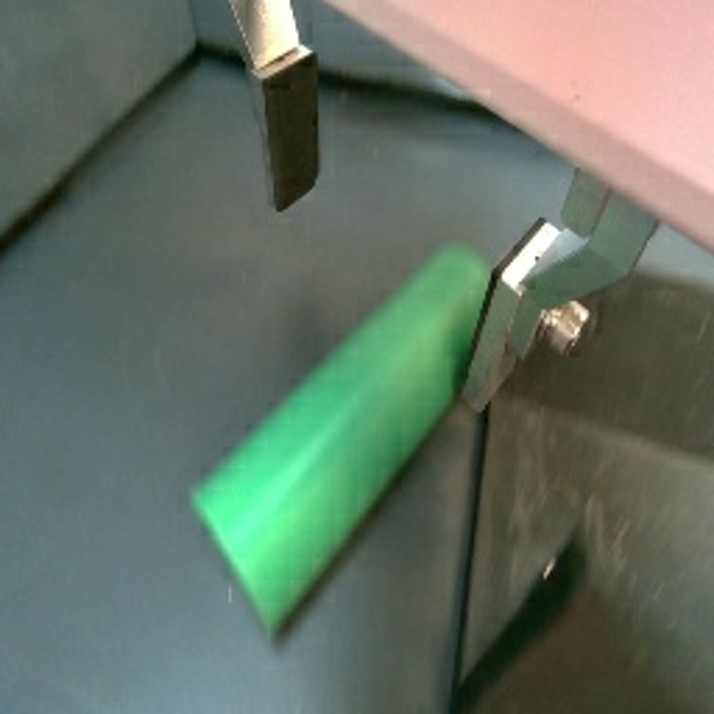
[request] I'd like the distance from the camera to point x=207, y=99. I need it in inches. Digits only.
[reply] 10.1
[request] Looking at this photo, what's the depth of point x=283, y=310? I need it in inches. Digits only.
[reply] 6.8
[request] Could you estimate how far point x=436, y=129 is from the camera? I need it in inches. Digits only.
[reply] 9.7
[request] Note to self: check how much farther point x=419, y=347 is from the camera than point x=587, y=227. I need it in inches. Digits only.
[reply] 1.2
[request] camera to point x=227, y=224 distance pls
I need it in inches. Digits only.
[reply] 7.9
[request] If I'm looking through this camera, how far away is point x=157, y=23? I need it in inches. Digits only.
[reply] 10.0
[request] I'm wondering how far point x=207, y=99 is from point x=227, y=224. I need it in inches. Digits only.
[reply] 3.7
[request] Straight-line distance, point x=436, y=129 to point x=587, y=227? I need it in inches. Digits only.
[reply] 6.7
